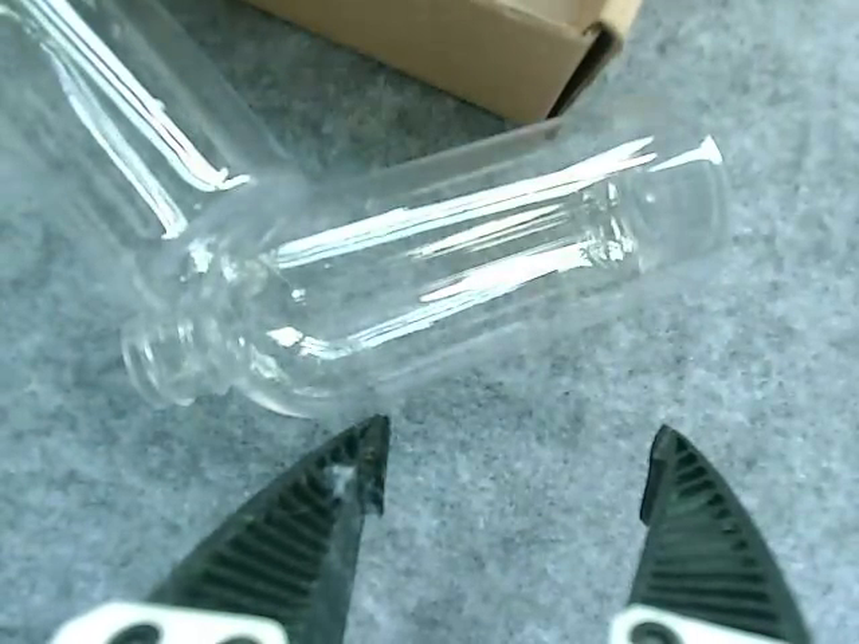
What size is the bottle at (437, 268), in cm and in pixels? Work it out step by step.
Actual size ≈ 14.1 cm
Opposite edges: (124, 335), (722, 207)
Apparent size = √((722 - 124)² + (335 - 207)²) = 612 px
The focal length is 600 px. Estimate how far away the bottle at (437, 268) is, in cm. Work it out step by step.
Depth = focal length × actual size / apparent size = 600 × 14.1 / 612 = 13.8 cm
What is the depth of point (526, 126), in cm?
14.3
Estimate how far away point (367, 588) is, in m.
0.129
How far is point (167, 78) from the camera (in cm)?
13.8
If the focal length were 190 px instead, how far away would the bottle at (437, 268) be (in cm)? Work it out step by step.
Depth = focal length × actual size / apparent size = 190 × 14.1 / 612 = 4.4 cm
